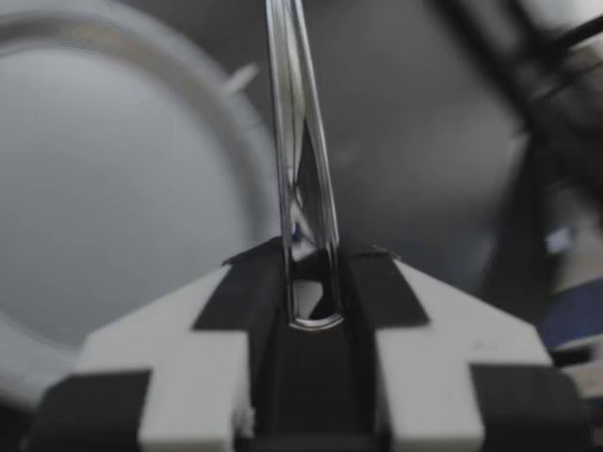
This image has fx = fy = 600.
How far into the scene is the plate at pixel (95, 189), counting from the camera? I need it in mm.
The plate at pixel (95, 189) sits about 343 mm away.
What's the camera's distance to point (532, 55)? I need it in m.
Estimated at 0.846 m.
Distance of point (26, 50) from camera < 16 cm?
nope
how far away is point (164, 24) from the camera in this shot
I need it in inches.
Roughly 16.2 in.
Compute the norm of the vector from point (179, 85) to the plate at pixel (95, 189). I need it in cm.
It's about 9.6 cm.
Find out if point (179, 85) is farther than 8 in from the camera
yep
